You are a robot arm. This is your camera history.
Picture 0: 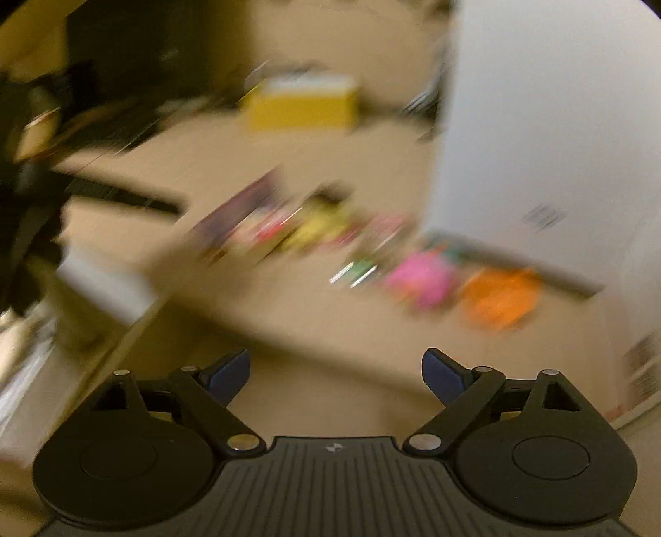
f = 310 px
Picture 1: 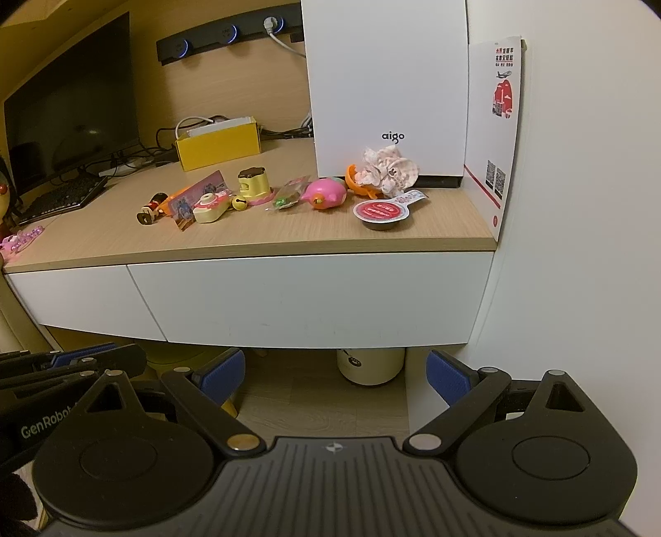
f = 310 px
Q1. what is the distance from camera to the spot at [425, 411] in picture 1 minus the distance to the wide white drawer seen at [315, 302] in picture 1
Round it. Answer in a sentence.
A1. Subtracting the depth of the wide white drawer seen at [315, 302] in picture 1 from that of the spot at [425, 411] in picture 1 gives 14 in.

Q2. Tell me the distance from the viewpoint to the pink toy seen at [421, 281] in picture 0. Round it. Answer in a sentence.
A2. Looking through the camera, the pink toy seen at [421, 281] in picture 0 is about 10 in away.

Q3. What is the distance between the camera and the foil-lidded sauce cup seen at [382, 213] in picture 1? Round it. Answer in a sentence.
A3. The depth of the foil-lidded sauce cup seen at [382, 213] in picture 1 is 13 in.

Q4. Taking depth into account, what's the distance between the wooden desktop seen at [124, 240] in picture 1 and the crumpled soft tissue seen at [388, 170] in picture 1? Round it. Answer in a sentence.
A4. A string stretched from the wooden desktop seen at [124, 240] in picture 1 to the crumpled soft tissue seen at [388, 170] in picture 1 would measure 16 in.

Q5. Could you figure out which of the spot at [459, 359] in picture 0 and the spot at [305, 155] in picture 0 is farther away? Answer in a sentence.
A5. Measured from the camera, the farther of the spot at [459, 359] in picture 0 and the spot at [305, 155] in picture 0 is the spot at [305, 155] in picture 0.

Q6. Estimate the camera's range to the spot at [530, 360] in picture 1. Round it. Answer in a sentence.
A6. The spot at [530, 360] in picture 1 is at a depth of 9 in.

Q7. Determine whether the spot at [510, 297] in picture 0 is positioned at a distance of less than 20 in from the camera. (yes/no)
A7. yes

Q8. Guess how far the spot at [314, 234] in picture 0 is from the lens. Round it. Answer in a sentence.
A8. The camera's distance to the spot at [314, 234] in picture 0 comes out to 13 in.

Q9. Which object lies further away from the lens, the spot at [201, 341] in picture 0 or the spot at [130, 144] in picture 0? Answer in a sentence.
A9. Of the spot at [201, 341] in picture 0 and the spot at [130, 144] in picture 0, the camera is farther from the spot at [130, 144] in picture 0.

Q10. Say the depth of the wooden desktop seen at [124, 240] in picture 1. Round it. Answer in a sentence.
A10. The wooden desktop seen at [124, 240] in picture 1 lies at roughly 16 in from the camera.

